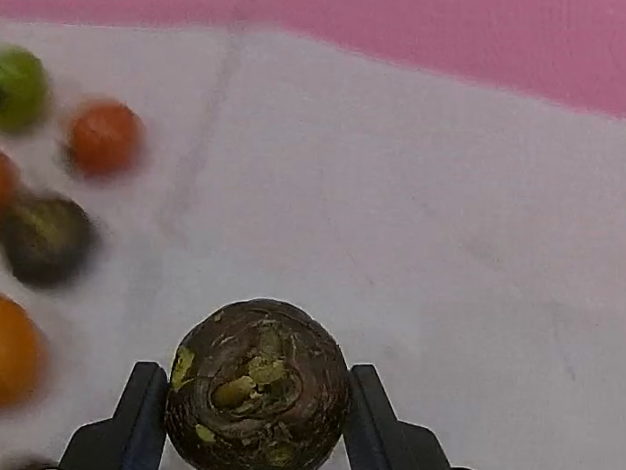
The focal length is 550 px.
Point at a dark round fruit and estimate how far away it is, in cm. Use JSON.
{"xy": [257, 405], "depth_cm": 10.0}
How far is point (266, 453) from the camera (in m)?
0.10
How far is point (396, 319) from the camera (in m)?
0.19
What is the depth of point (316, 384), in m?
0.10
